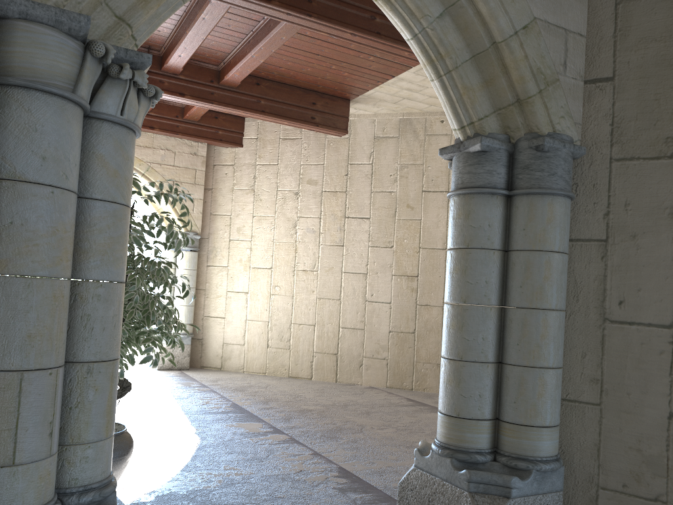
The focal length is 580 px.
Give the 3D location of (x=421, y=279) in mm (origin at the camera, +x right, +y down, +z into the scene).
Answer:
(1014, 2, 6934)

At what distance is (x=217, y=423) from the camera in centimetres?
457

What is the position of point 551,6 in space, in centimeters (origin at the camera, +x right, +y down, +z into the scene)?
(87, -110, 235)

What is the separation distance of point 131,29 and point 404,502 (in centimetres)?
216

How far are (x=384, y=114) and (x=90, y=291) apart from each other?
237 inches

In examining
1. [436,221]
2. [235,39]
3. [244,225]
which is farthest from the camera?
[244,225]

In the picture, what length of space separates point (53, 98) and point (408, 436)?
374 cm

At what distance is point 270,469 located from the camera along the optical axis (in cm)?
347

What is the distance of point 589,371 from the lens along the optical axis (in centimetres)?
243

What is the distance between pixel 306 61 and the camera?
5.70 m

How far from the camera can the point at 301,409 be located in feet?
17.6

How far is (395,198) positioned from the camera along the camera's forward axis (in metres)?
7.07

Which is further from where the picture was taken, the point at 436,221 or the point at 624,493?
the point at 436,221

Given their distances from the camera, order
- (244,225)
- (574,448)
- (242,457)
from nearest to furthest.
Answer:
(574,448) → (242,457) → (244,225)

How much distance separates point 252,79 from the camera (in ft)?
20.2

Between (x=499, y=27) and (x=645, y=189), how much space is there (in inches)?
34.5

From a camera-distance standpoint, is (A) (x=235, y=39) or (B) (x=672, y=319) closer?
(B) (x=672, y=319)

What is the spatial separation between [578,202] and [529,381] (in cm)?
80

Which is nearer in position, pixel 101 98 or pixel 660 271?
pixel 101 98

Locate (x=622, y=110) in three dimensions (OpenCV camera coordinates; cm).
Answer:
(119, -70, 242)

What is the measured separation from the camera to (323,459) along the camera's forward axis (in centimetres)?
377

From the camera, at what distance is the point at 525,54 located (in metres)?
2.29

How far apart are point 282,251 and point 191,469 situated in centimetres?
431
